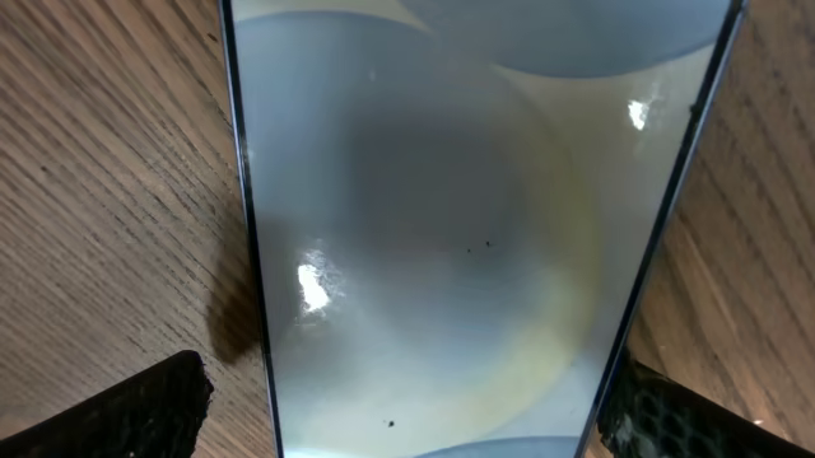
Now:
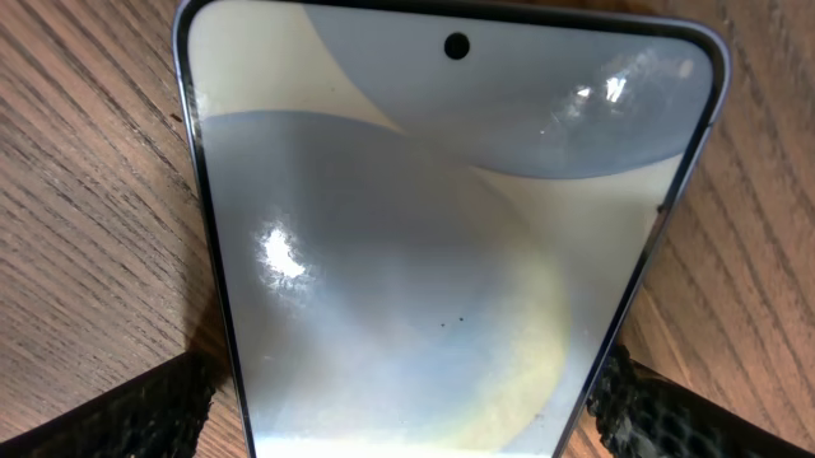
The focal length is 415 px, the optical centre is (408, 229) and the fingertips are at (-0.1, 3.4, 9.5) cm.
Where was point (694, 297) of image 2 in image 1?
[736, 232]
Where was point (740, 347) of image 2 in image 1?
[792, 295]
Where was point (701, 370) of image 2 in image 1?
[749, 324]
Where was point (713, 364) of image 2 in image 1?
[763, 315]
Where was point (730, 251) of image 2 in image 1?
[773, 176]
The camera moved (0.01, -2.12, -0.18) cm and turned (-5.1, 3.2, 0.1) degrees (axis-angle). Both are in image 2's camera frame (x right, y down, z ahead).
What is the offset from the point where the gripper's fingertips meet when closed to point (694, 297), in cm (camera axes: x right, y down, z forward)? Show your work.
Same point in image 1: (736, 232)
Lens distortion: small
Without the rotation = (736, 232) rotated by (5.1, -3.2, -0.1) degrees = (701, 195)
Shift in y = 195 - 297 = -102 px
Pixels from centre = 195 - 229 = -34 px
Depth = (focal length · move down - pixels from centre · move ahead) / shift = (415 · (-2.12) - (-34) · (-0.18)) / (-102) = (-879.8 - 6.12) / (-102) = -885.92 / (-102) = 8.7 cm
Right of the camera = (x - centre x) · depth / focal length = (694 - 408) · 8.7 / 415 = 6.0 cm
Down from the camera = (y - centre y) · depth / focal length = (297 - 229) · 8.7 / 415 = 1.4 cm
Offset = (right, down, depth) - fingertips = (6.0, 1.4, 8.7) - (-0.1, 3.4, 9.5) = (6.1, -2.0, -0.8) cm
If I closed now, would that point be between the fingertips? no
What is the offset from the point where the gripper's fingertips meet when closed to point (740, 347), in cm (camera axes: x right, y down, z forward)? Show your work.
Same point in image 1: (792, 295)
Lens distortion: small
Without the rotation = (792, 295) rotated by (5.1, -3.2, -0.1) degrees = (748, 255)
Shift in y = 255 - 347 = -92 px
Pixels from centre = 255 - 229 = 26 px
Depth = (focal length · move down - pixels from centre · move ahead) / shift = (415 · (-2.12) - 26 · (-0.18)) / (-92) = (-879.8 - (-4.68)) / (-92) = -875.12 / (-92) = 9.5 cm
Right of the camera = (x - centre x) · depth / focal length = (740 - 408) · 9.5 / 415 = 7.6 cm
Down from the camera = (y - centre y) · depth / focal length = (347 - 229) · 9.5 / 415 = 2.7 cm
Offset = (right, down, depth) - fingertips = (7.6, 2.7, 9.5) - (-0.1, 3.4, 9.5) = (7.7, -0.7, 0.0) cm
If I closed now, would that point be between the fingertips? no
